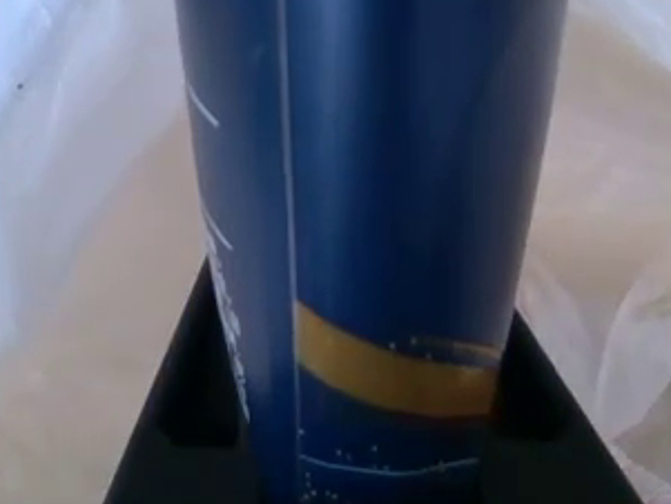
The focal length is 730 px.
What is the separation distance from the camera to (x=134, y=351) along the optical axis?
0.20 meters

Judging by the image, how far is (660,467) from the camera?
16.7cm

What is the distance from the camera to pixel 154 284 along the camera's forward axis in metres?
0.21

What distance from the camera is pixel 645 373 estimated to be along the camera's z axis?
0.18 metres

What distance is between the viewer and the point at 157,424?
7.9cm

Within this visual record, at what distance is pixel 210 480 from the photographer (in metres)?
0.07

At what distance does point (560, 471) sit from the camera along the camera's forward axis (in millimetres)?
77

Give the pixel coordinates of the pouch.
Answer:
(380, 143)
